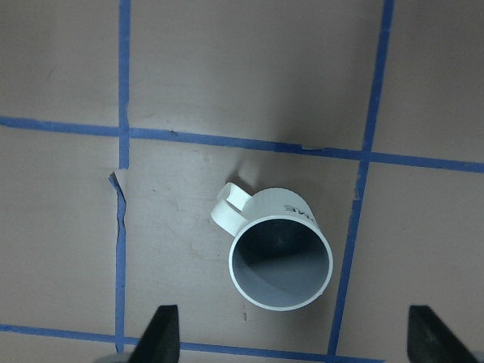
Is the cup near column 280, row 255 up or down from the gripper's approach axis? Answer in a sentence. In the end effector's frame, the vertical direction toward the cup near column 280, row 255 is down.
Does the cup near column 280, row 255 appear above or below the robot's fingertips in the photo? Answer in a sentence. The cup near column 280, row 255 appears above the robot's fingertips in the photo.
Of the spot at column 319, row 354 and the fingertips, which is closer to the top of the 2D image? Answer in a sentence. The fingertips are nearer the top of the 2D image than the spot at column 319, row 354.
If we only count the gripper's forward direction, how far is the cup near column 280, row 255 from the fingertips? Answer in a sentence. Along the tool axis, the cup near column 280, row 255 sits beyond the tool tip by 22.7 cm.
